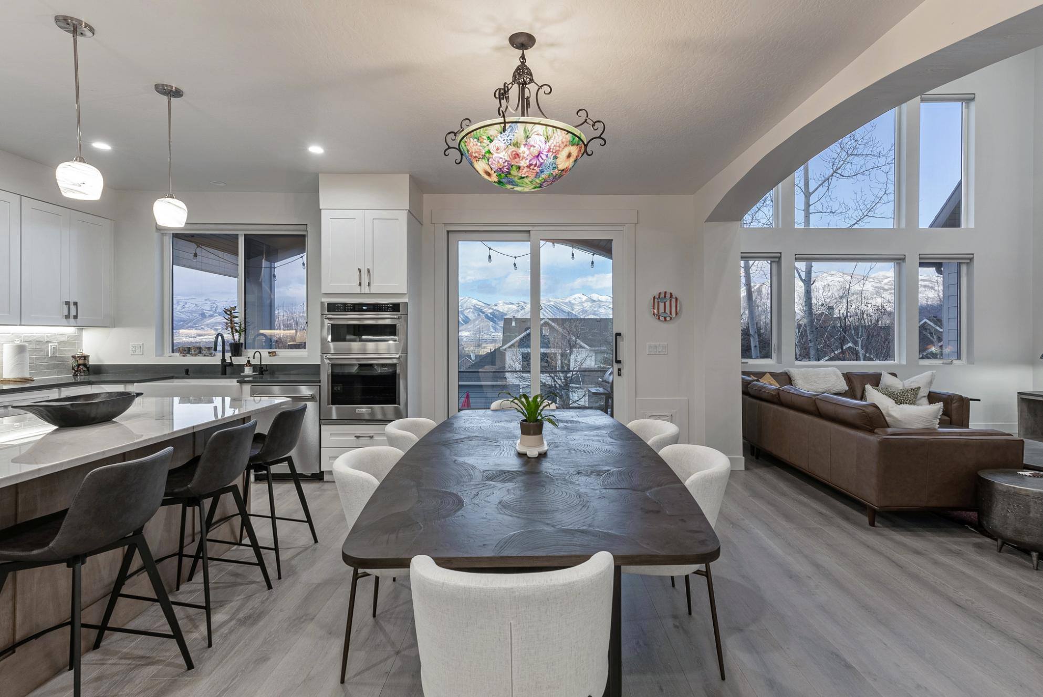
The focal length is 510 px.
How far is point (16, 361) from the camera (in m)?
3.975
